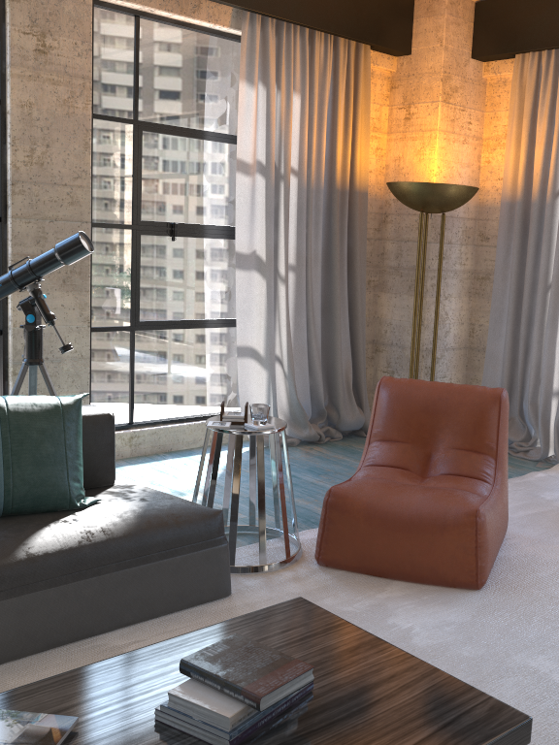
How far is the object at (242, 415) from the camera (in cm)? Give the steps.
Opposite edges: (212, 417), (276, 422)
Real span ≈ 28.2 cm
Span in pixels = sqrt((276 - 212)^2 + (422 - 417)^2) = 64 px
Focal length ≈ 860 px
Distance from the camera = focal length * real span / span in pixels = 860 * 28.2 / 64 = 378.9 cm
